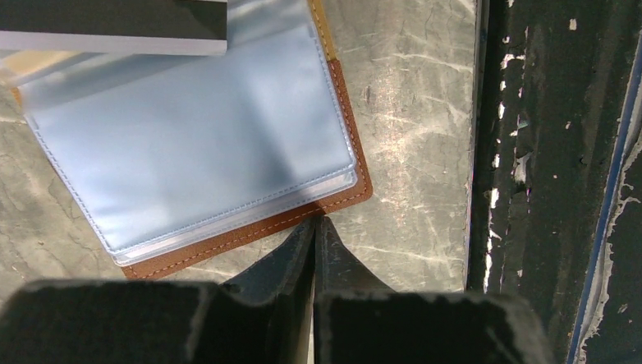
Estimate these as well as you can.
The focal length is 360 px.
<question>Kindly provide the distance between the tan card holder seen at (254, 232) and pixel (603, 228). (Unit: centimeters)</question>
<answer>17.2 centimeters.</answer>
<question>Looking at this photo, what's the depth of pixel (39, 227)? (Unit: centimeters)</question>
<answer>13.6 centimeters.</answer>
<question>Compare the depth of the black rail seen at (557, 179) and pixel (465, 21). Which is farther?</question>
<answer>The black rail seen at (557, 179).</answer>
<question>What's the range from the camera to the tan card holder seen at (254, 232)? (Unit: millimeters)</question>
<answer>144 millimeters.</answer>
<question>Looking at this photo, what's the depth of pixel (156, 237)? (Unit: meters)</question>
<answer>0.128 meters.</answer>
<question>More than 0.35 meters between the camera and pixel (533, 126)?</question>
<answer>No.</answer>
